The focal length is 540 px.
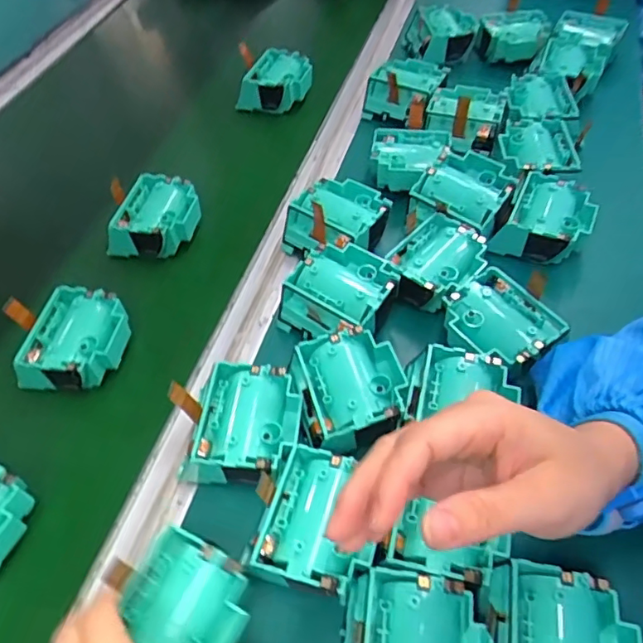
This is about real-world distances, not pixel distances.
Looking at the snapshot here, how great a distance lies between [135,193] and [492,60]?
448 mm

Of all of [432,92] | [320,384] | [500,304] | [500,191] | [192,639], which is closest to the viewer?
[192,639]

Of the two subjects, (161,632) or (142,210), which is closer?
(161,632)

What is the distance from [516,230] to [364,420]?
21.9 centimetres

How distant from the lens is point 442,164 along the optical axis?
47.6cm

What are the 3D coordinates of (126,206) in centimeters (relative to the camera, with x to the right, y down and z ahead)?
(-17.6, -10.4, 48.8)

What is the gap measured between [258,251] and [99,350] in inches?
6.92

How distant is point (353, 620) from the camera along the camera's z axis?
0.968ft

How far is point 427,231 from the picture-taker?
44.7cm

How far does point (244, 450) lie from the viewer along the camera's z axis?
1.098 ft

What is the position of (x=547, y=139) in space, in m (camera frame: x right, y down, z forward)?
(0.214, -0.173, 0.513)

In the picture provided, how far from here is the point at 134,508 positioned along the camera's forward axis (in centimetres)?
35.8

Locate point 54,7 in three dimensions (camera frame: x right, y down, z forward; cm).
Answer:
(-45.8, -53.7, 92.5)

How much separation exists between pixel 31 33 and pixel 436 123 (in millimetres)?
802

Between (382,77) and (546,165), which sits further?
(382,77)

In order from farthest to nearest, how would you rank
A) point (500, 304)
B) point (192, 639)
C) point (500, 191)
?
point (500, 191) > point (500, 304) > point (192, 639)

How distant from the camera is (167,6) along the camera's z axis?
3.043 feet

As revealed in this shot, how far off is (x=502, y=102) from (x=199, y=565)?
0.500 meters

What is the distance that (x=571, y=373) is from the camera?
34.3cm

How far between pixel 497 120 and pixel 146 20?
72.6 cm

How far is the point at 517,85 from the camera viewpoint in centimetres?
56.5

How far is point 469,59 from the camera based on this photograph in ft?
2.207

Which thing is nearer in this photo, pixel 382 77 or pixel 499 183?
pixel 499 183
